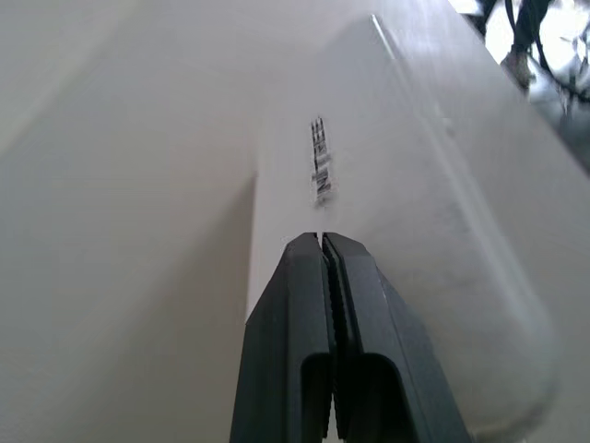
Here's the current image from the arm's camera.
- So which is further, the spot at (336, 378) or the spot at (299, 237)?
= spot at (299, 237)
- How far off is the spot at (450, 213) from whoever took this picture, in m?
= 0.091
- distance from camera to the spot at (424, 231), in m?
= 0.090
